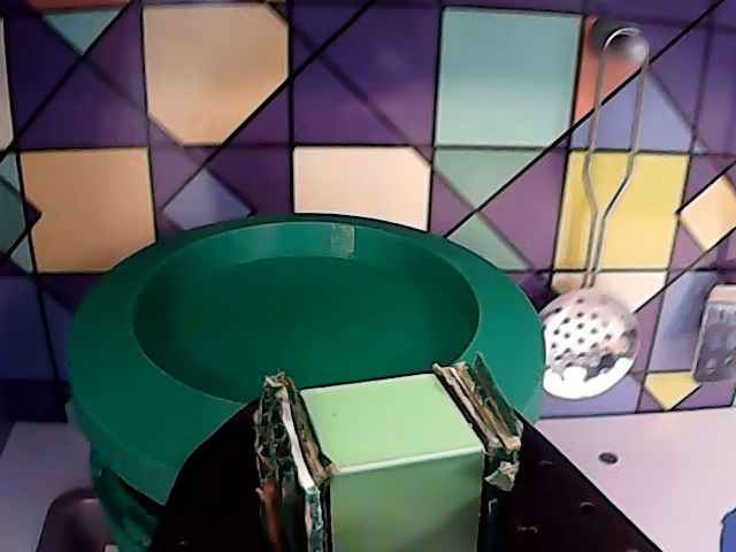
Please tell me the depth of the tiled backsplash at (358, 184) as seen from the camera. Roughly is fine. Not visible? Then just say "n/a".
346 mm.

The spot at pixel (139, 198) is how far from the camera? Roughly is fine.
342 mm.

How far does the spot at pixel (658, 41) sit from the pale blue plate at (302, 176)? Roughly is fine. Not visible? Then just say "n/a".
n/a

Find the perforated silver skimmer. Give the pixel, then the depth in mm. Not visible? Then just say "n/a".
(590, 342), 358 mm

